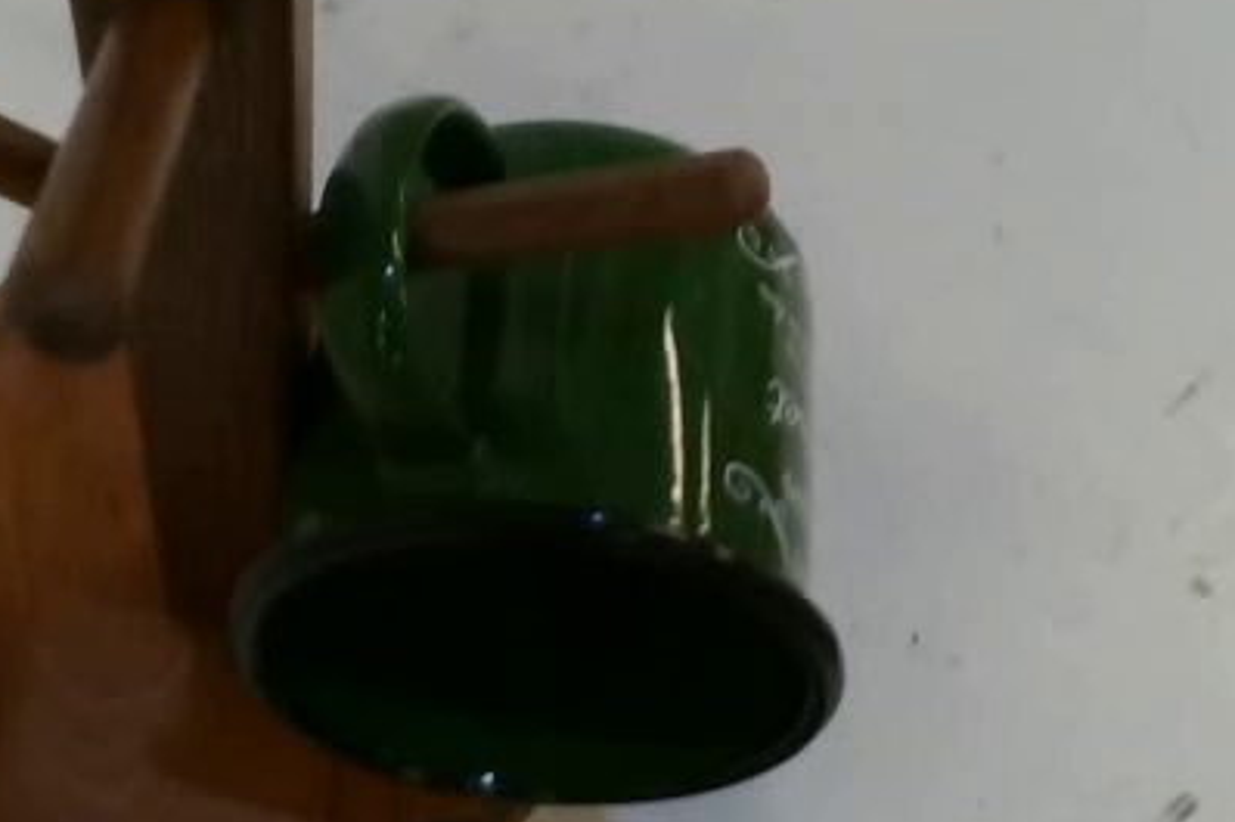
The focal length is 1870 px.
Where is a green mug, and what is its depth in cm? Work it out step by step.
Location: (525, 594)
Edges: (512, 799), (623, 132)
Apparent span = √((623 − 512)² + (799 − 132)²) = 676 px
Actual span ≈ 11.2 cm
Depth = focal length × actual span / apparent span = 1870 × 11.2 / 676 = 31.0 cm
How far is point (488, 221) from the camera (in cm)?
23.9
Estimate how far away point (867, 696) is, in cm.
39.2
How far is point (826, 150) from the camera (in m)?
0.444
